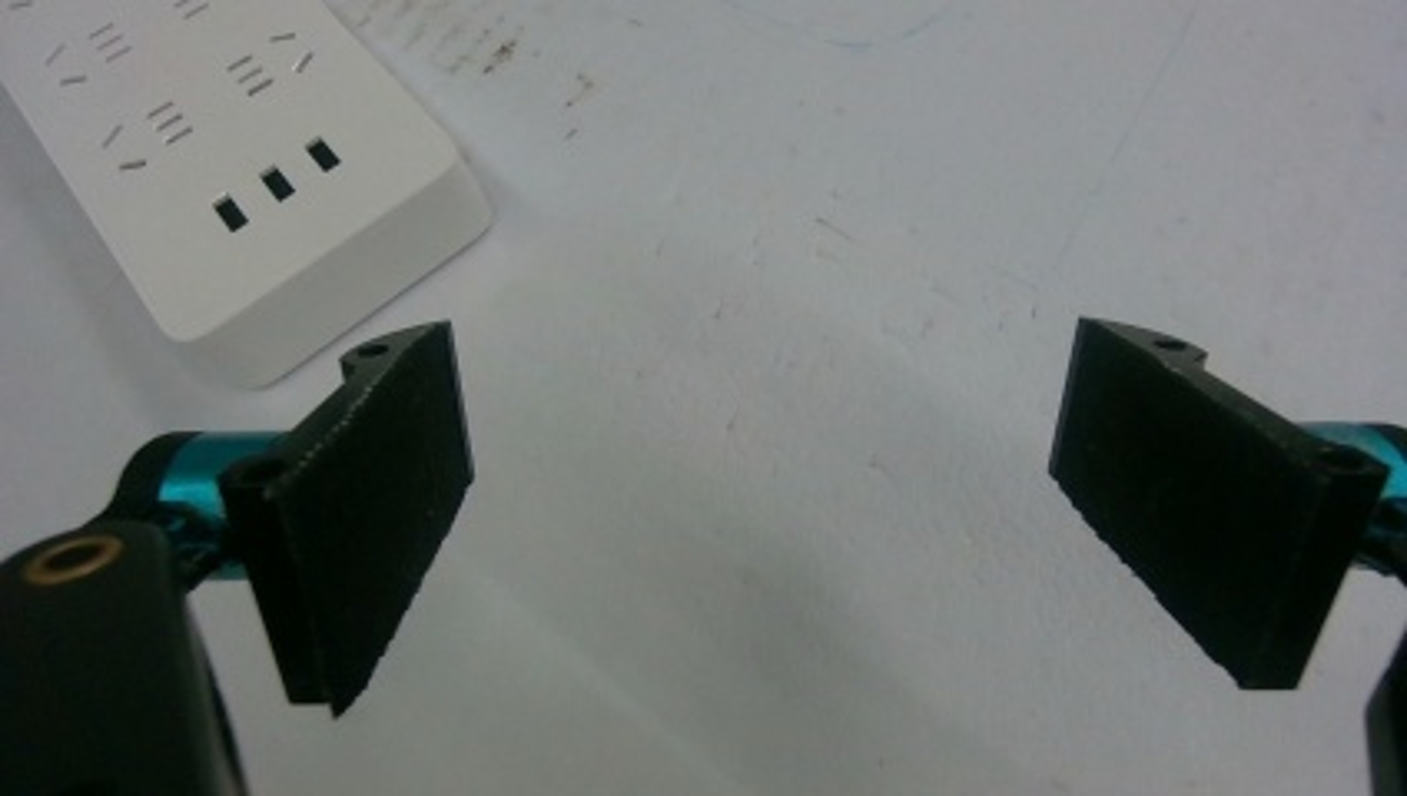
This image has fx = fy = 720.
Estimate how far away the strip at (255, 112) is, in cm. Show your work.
Real size: about 8.5 cm
Endpoints: (94, 220), (359, 43)
Size in the image = sqrt((359 - 94)^2 + (220 - 43)^2) = 319 px
Distance = focal length * real size / size in the image = 720 * 8.5 / 319 = 19.2 cm
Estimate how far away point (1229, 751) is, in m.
0.155
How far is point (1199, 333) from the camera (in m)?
0.193
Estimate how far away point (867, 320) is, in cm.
19.9
